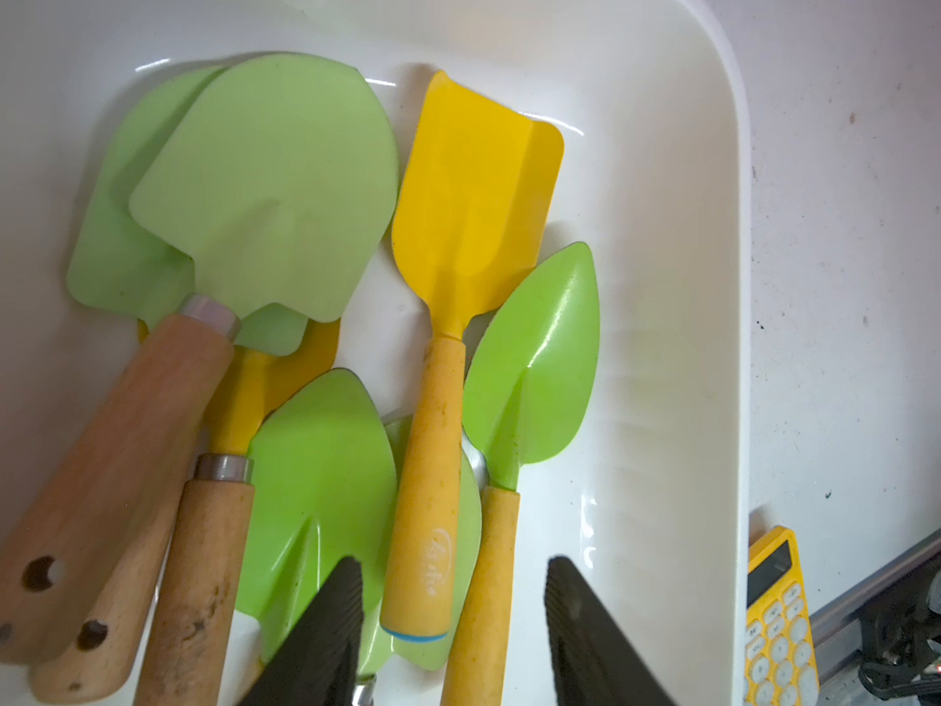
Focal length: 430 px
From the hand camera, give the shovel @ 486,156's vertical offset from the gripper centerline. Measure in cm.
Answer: 7 cm up
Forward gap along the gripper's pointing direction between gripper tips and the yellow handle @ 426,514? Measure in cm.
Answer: roughly 5 cm
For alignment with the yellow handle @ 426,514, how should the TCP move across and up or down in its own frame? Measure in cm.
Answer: 1 cm left, 3 cm down
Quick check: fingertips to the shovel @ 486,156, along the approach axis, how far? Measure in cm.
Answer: roughly 13 cm
